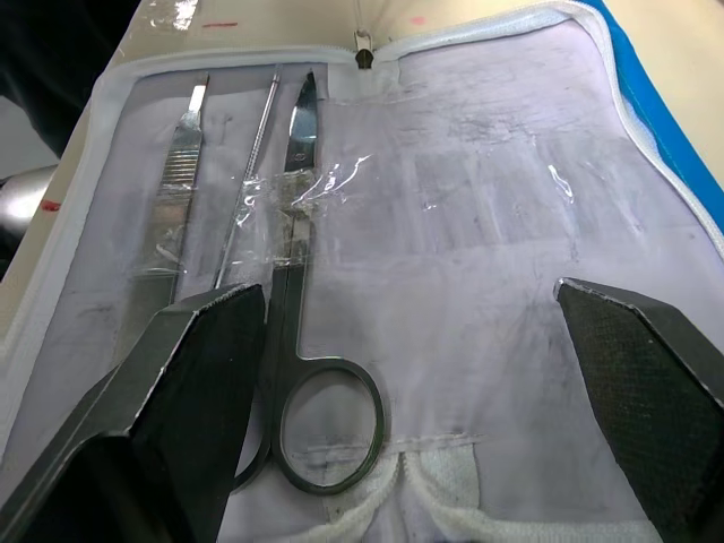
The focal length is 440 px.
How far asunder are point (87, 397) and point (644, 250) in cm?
11.3

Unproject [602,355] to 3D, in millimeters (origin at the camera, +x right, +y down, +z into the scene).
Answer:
(45, 17, 83)

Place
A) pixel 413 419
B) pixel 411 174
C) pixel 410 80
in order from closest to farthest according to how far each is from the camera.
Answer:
pixel 413 419
pixel 411 174
pixel 410 80

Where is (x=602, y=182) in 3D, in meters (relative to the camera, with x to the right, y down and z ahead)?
(0.062, -0.022, 0.114)

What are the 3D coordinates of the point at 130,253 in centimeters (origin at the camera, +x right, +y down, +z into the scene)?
(-6.1, -0.3, 11.6)

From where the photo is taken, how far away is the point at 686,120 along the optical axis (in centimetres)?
12.3

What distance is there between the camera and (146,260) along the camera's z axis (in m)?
0.114

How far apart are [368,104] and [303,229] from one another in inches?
2.01

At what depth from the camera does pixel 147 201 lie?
12.6cm

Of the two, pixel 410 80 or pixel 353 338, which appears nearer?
pixel 353 338

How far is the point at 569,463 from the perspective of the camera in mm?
81

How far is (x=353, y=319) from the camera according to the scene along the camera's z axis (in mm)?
101

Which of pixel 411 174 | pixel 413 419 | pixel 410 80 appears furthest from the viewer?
pixel 410 80

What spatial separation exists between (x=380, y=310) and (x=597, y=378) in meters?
0.046

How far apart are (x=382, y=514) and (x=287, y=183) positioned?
3.34 inches

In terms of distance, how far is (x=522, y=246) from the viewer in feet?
0.350

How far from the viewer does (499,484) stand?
8.0cm

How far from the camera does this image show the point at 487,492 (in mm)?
80

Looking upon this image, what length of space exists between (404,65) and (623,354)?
115 mm

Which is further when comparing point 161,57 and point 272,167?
point 161,57

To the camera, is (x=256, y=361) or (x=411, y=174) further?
(x=411, y=174)

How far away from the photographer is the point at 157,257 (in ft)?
0.376

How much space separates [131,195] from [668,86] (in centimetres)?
16.0
